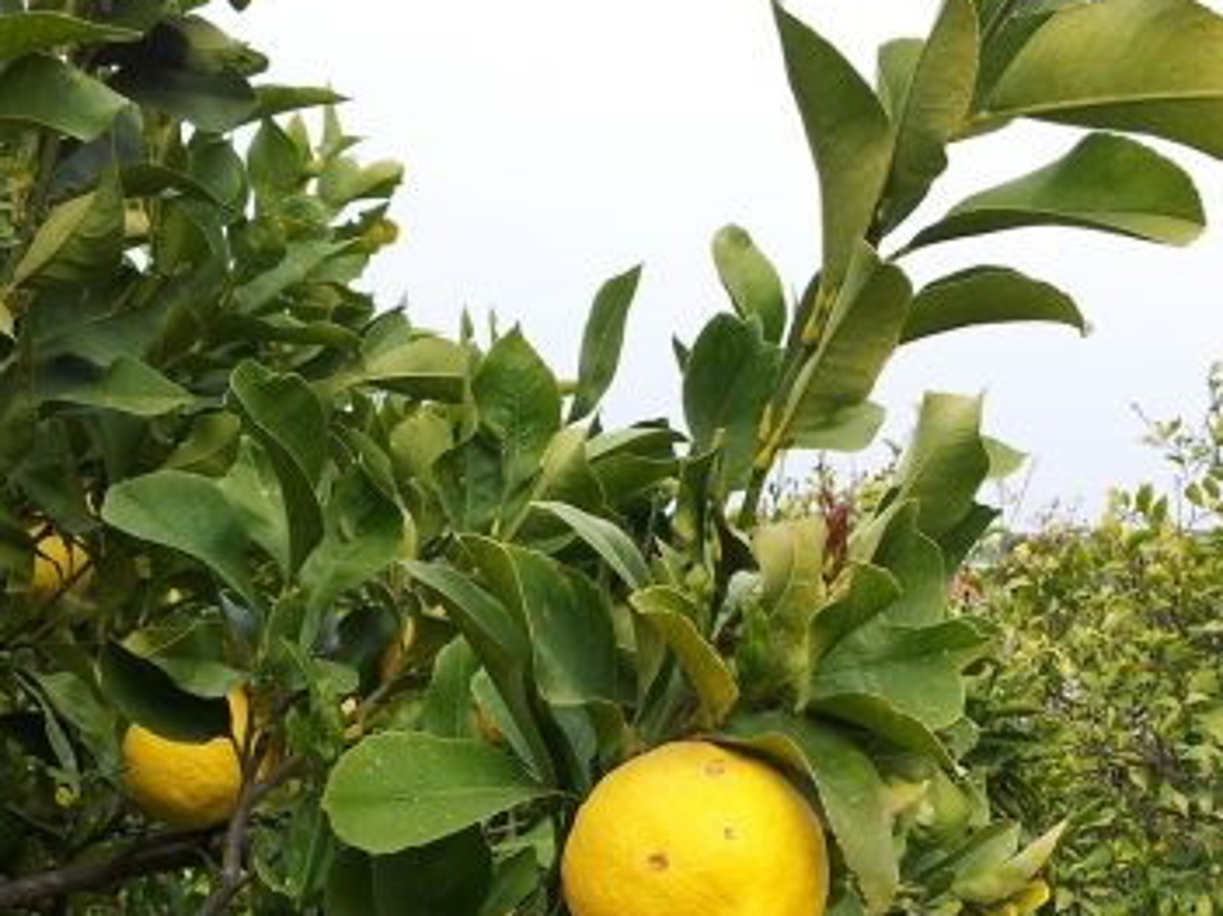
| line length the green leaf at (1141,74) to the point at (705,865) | 26 centimeters |
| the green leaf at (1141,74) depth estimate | 71 centimeters |
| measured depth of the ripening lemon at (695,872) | 68 centimeters |
